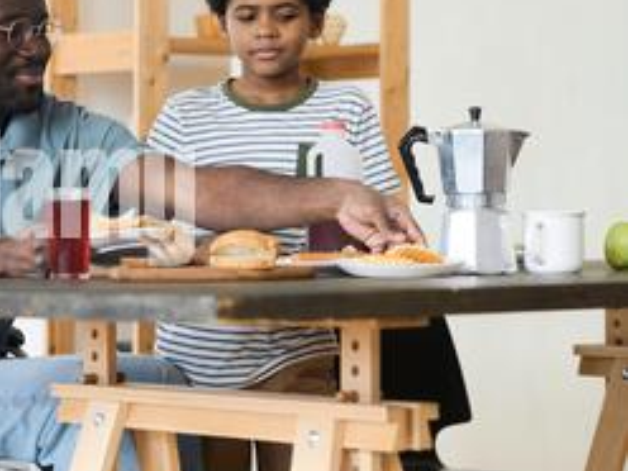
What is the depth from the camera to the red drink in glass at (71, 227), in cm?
406.5
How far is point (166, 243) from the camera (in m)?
4.169
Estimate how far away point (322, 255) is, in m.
4.360
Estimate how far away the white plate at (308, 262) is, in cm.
429.9
